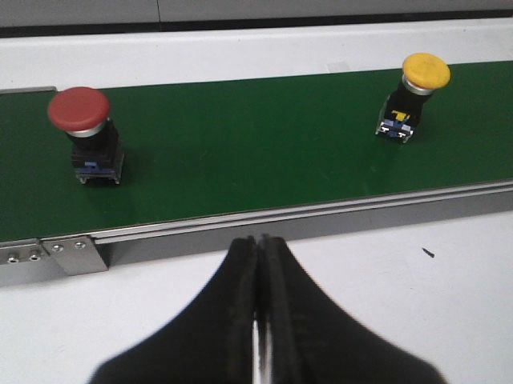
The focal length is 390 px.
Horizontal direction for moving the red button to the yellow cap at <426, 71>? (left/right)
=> Right
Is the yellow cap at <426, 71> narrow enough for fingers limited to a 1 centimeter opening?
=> No
